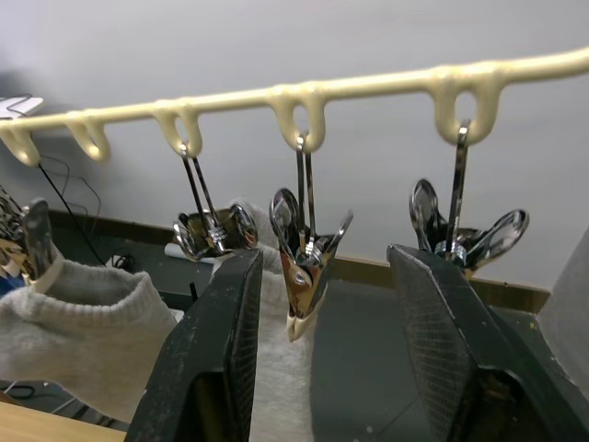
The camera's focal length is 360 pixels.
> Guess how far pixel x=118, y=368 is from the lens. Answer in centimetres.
21.9 cm
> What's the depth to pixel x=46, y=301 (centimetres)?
17.6 cm
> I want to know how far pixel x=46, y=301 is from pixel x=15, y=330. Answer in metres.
0.025 m
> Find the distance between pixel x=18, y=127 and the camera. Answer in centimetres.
16.1 cm
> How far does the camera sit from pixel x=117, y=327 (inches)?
7.9 in
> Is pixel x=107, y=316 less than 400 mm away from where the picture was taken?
Yes
